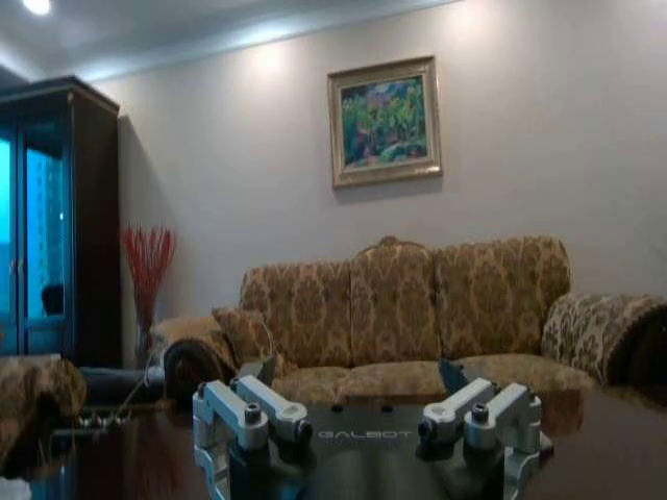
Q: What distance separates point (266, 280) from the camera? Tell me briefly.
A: Roughly 2.22 m.
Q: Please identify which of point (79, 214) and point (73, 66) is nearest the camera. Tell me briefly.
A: Closer: point (79, 214)
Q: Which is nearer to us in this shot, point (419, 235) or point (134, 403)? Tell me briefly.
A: It looks like point (134, 403) is nearer.
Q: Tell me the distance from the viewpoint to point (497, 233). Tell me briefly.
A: Looks like 2.28 m.
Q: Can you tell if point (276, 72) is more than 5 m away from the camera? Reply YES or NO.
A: NO.
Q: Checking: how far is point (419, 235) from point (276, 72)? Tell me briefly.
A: That's roughly 1.44 m.
